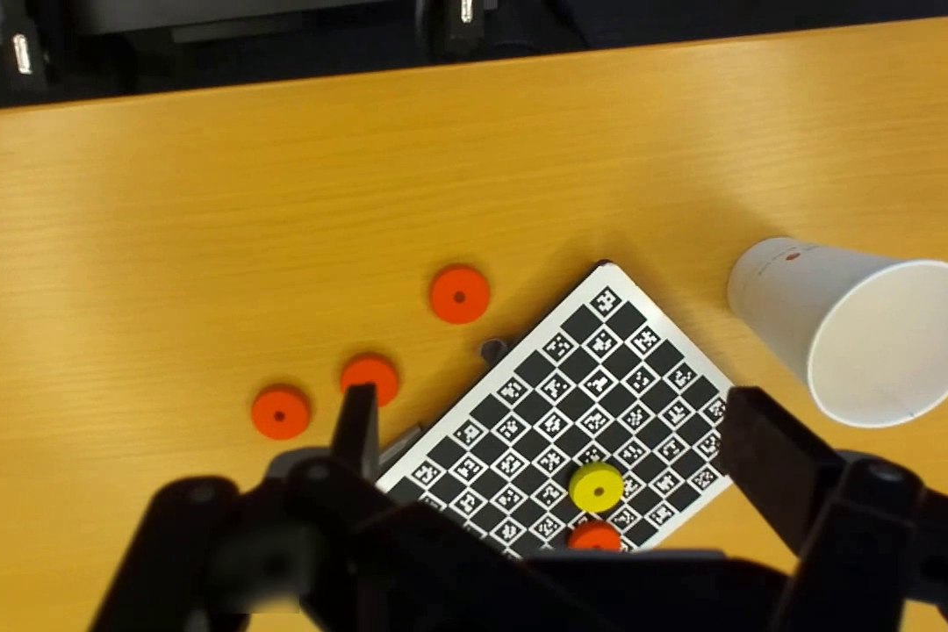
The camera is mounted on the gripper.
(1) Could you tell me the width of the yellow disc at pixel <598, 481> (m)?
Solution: Around 0.037 m across.
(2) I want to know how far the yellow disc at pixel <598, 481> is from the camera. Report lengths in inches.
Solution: Estimated at 17.0 in.
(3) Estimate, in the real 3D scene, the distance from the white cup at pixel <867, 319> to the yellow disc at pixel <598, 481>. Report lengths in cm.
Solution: I'd say 18.5 cm.
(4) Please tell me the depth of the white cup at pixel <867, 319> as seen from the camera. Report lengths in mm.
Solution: I'd say 351 mm.
